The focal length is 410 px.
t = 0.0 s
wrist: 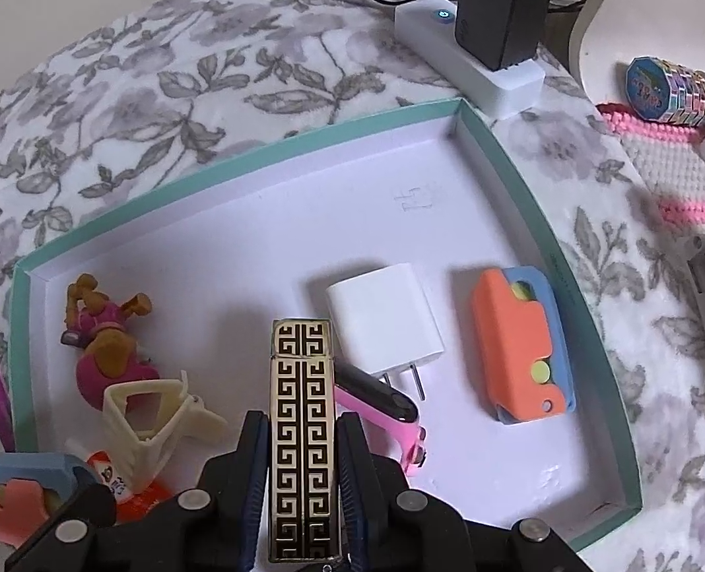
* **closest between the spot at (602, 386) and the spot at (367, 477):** the spot at (367, 477)
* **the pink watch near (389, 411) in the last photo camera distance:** 6 in
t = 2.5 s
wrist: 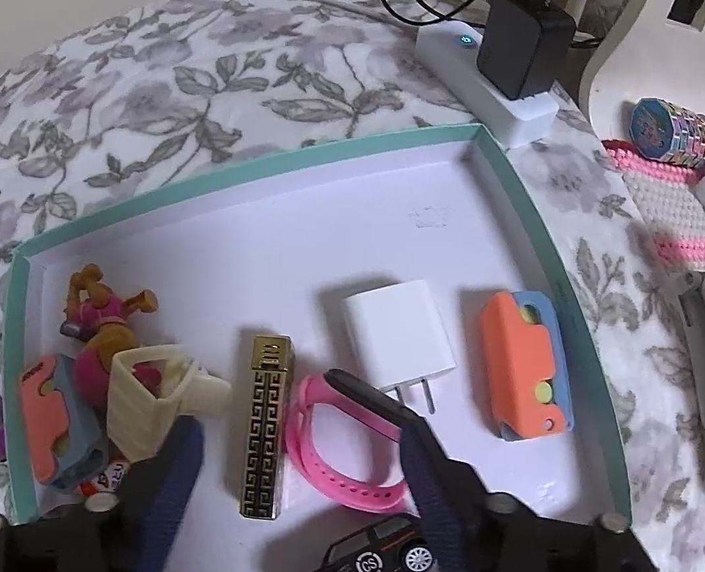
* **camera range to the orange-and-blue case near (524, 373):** 7 in
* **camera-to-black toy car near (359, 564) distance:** 5 in
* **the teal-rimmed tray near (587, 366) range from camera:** 7 in
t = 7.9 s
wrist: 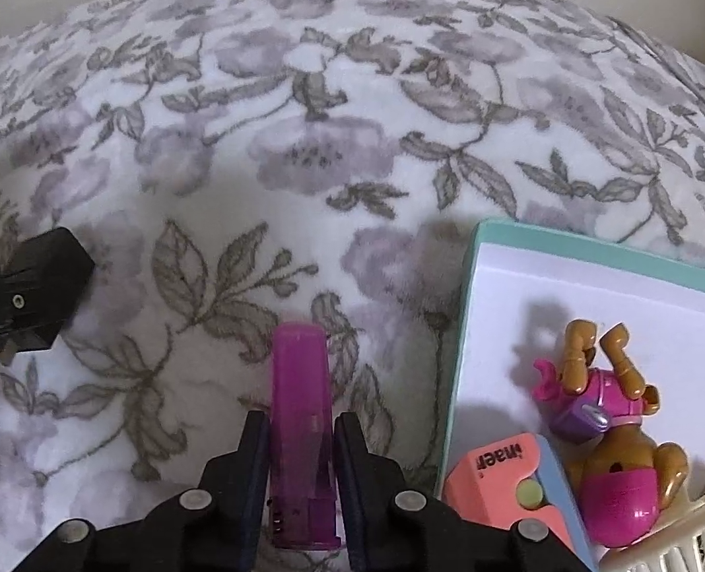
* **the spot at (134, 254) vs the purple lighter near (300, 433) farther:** the spot at (134, 254)
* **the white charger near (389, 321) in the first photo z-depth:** 7 in
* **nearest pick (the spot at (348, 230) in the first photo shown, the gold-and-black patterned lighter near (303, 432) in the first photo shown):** the gold-and-black patterned lighter near (303, 432) in the first photo shown
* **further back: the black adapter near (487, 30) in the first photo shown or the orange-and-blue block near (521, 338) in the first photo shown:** the black adapter
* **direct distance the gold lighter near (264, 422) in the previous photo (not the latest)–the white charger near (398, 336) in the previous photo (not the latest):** 3 in
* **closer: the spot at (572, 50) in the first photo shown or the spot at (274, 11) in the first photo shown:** the spot at (572, 50) in the first photo shown
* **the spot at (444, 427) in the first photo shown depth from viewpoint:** 7 in
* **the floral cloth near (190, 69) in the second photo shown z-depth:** 11 in
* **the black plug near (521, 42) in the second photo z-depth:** 8 in
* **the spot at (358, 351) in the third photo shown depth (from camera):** 6 in
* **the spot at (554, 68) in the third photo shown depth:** 9 in
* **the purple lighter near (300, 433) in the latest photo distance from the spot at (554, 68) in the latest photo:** 11 in
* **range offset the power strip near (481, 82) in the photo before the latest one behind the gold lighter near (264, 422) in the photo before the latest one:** 3 in
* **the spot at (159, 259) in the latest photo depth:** 7 in
